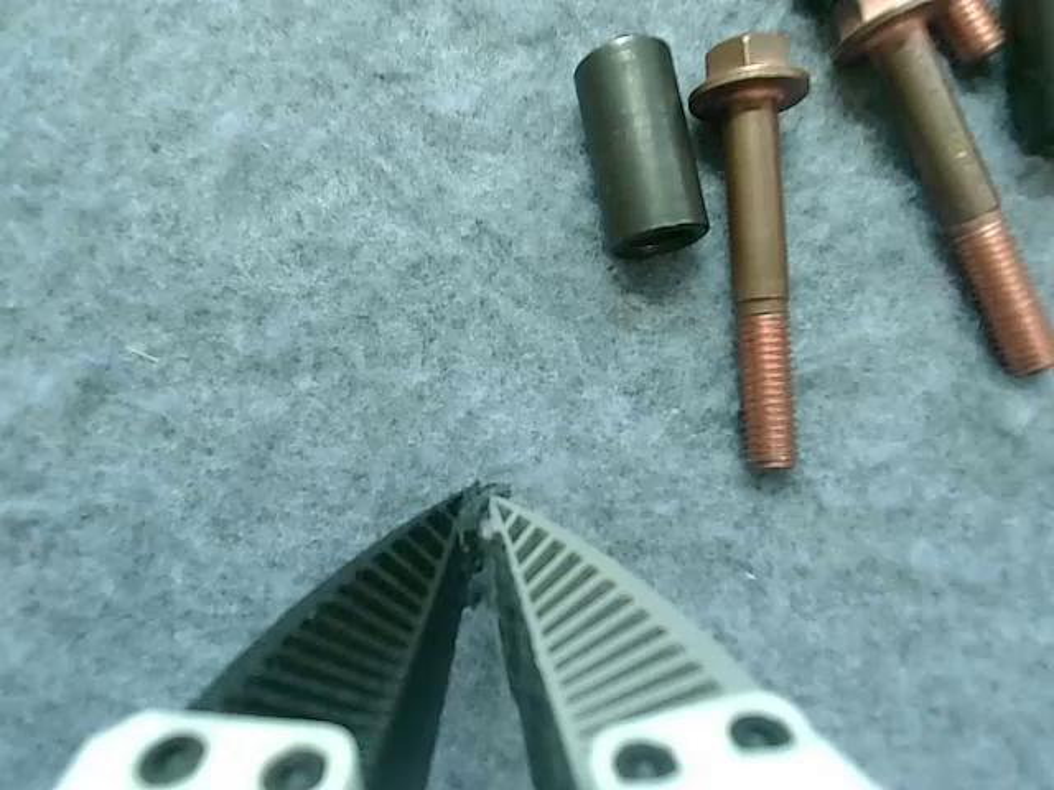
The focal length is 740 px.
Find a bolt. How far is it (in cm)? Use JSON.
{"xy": [755, 249], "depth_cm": 12.8}
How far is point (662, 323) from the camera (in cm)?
13.6
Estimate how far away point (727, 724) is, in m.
0.074
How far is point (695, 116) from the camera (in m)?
0.136
